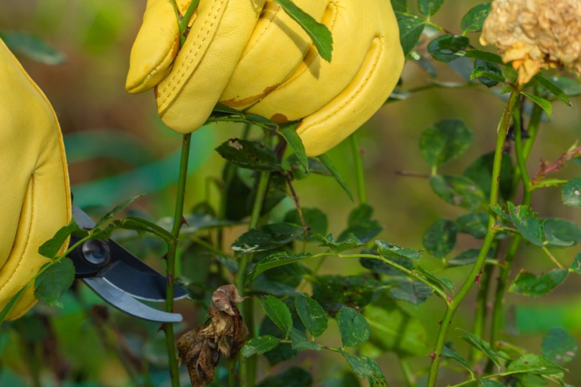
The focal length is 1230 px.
* **the yellow leather gardening glove at (239,13) to the pruning shears at (120,277) dist (cm):** 15.5
* **the yellow leather gardening glove at (239,13) distance from viewpoint (cm):** 53.8
